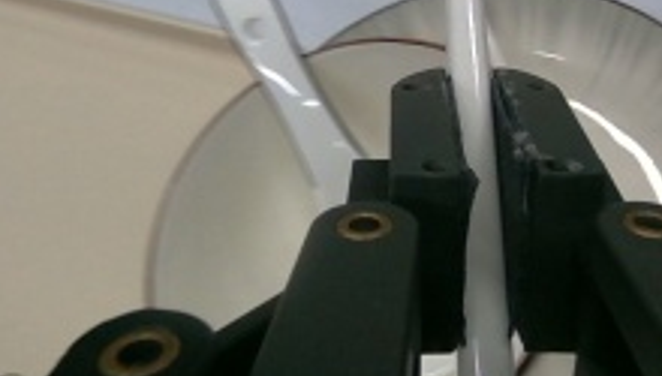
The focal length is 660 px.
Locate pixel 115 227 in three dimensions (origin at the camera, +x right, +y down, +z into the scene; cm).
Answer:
(-8.6, 1.5, 28.6)

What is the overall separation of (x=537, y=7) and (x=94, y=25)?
0.23 metres

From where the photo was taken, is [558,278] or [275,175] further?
[275,175]

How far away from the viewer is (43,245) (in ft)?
0.98

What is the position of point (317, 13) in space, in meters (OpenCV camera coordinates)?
(-0.005, -0.079, 0.295)

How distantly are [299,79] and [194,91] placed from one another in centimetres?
12.1

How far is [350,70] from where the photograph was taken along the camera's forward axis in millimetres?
192

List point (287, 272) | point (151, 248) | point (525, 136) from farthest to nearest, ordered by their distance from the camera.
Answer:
point (287, 272) > point (151, 248) > point (525, 136)

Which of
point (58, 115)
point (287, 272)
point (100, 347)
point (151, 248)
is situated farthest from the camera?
point (58, 115)

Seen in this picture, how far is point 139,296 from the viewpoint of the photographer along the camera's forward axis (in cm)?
26.7

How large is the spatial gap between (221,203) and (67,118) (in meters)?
0.16

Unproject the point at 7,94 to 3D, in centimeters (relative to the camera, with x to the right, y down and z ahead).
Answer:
(-15.7, -4.7, 34.8)

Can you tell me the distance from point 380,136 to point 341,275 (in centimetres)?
13.7

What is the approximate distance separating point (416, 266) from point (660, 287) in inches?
1.00

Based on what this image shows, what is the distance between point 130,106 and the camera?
311mm

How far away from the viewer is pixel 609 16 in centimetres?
20.7

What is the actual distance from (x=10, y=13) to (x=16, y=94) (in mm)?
58

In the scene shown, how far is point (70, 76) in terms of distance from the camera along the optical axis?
335 mm

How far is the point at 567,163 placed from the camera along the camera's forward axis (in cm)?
7.9

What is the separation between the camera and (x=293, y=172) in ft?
0.68

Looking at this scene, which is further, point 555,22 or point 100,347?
point 555,22

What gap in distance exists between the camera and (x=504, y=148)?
0.09 metres

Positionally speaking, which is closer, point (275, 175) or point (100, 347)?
point (100, 347)
